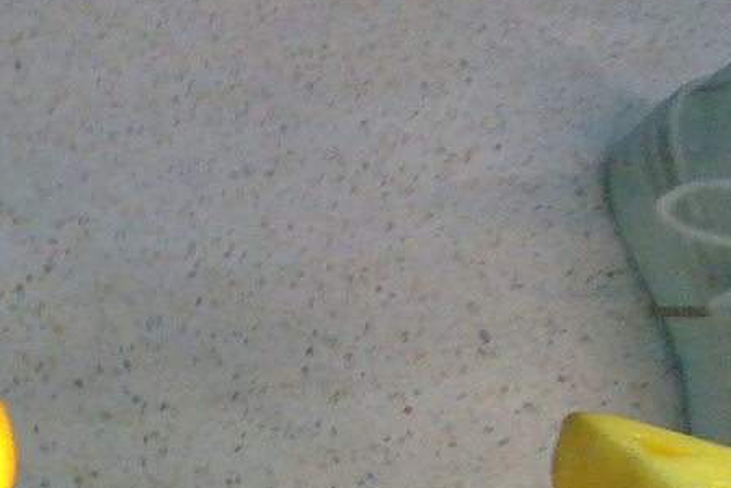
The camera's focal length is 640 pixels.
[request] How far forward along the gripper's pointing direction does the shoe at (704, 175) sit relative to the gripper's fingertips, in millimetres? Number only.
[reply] 136
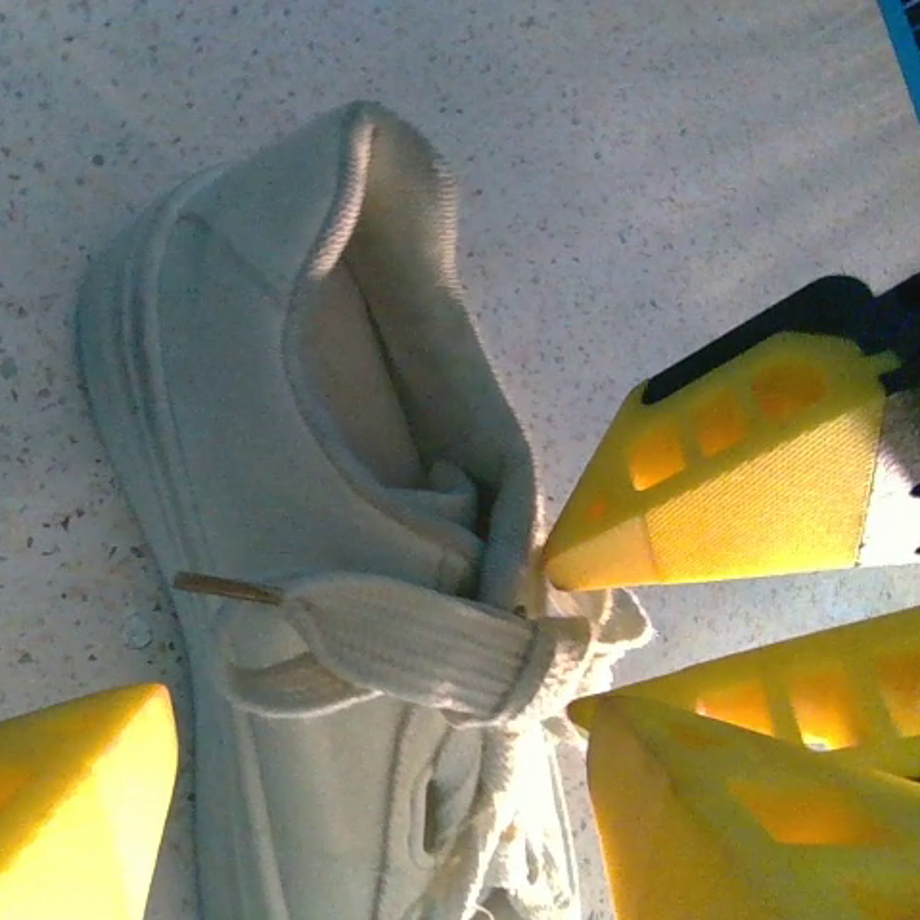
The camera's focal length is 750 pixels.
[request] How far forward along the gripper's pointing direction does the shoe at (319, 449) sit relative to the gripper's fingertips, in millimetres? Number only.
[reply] 55
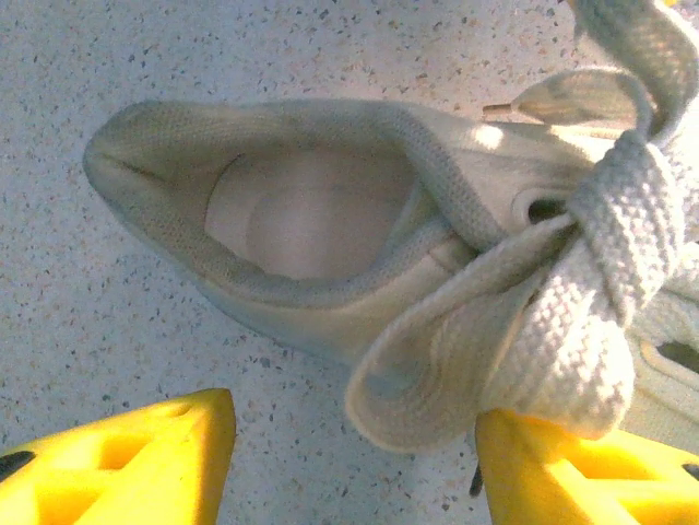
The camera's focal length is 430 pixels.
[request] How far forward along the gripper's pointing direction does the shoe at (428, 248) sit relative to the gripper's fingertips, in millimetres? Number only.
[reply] 8
